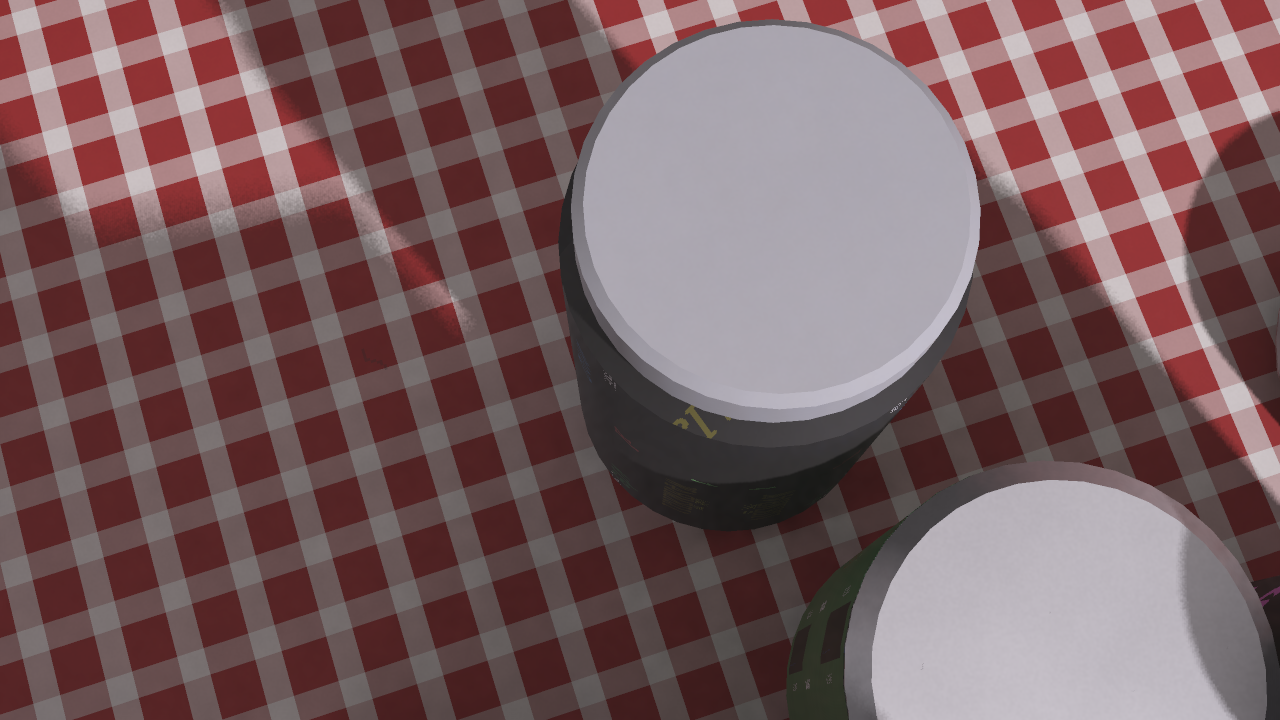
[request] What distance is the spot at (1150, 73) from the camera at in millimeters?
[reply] 403 millimetres.
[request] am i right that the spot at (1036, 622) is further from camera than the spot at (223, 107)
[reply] No.
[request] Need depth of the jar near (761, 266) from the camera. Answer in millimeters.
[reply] 245 millimetres.
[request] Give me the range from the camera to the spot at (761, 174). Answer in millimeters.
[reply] 249 millimetres.
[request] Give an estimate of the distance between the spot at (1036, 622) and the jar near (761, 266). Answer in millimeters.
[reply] 77 millimetres.
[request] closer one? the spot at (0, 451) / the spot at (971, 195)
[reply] The spot at (971, 195).
